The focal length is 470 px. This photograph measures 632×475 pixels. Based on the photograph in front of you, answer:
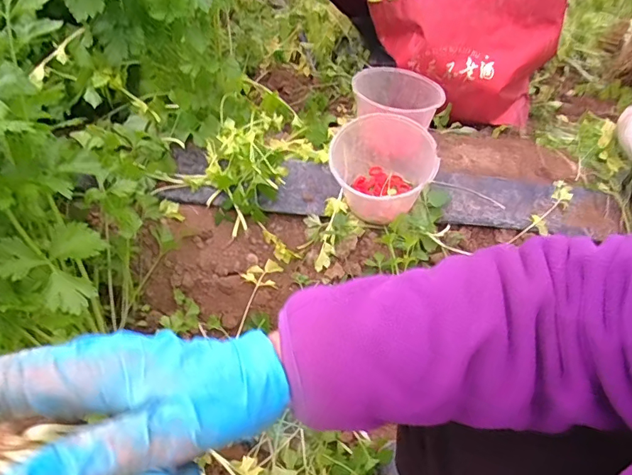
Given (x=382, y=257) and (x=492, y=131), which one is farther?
(x=492, y=131)

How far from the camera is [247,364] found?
235 mm

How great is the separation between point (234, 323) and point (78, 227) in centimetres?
30.5

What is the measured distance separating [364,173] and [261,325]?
1.028 ft

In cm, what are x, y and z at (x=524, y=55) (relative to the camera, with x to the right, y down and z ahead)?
(44.3, -38.1, 100.5)

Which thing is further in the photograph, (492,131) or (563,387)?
(492,131)

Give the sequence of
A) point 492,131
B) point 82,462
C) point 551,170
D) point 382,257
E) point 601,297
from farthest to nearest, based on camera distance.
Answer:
point 492,131 > point 551,170 > point 382,257 > point 601,297 > point 82,462

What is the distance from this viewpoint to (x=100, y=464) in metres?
0.187

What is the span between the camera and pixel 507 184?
32.26 inches

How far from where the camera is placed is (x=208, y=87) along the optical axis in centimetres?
91.0

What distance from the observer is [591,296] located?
0.801 ft

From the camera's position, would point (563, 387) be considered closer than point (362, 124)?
Yes

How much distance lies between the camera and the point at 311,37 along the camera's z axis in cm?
128.6

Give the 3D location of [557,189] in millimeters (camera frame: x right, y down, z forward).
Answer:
(408, -81, 772)

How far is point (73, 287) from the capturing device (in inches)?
18.50

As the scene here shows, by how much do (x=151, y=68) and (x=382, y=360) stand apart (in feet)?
2.553

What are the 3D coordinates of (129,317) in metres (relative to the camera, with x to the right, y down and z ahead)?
(-0.292, 0.130, 0.778)

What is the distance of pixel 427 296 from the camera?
0.265 m

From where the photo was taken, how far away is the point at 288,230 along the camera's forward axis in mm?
830

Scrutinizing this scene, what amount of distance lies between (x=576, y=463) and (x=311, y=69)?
1130 mm

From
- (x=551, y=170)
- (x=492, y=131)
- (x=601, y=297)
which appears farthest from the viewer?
(x=492, y=131)

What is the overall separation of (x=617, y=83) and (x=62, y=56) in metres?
1.278

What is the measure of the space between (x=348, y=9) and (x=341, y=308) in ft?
3.470
